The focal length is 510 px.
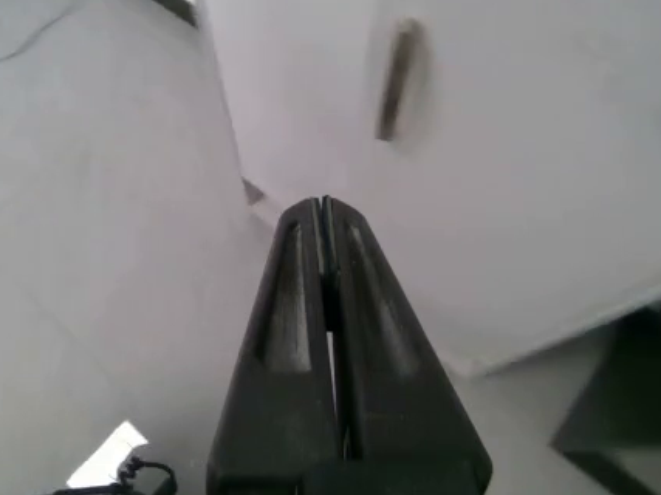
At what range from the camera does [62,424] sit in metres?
0.885

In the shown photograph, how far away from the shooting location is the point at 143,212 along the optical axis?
0.997 m

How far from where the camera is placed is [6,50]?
46.68 inches

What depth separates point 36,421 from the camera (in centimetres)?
89.1

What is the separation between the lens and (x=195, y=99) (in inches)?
43.29

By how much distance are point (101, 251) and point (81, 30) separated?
612 mm

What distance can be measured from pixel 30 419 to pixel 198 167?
1.894ft

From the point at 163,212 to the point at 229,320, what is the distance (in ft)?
0.872

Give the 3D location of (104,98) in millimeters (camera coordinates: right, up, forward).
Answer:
(-516, 341, 1113)

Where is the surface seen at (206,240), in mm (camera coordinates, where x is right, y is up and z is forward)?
(-242, 14, 968)

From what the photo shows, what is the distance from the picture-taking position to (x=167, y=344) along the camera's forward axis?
913 millimetres

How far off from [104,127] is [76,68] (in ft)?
0.661

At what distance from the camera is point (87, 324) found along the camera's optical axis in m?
0.936

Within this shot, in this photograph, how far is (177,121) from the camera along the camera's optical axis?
1.081 metres
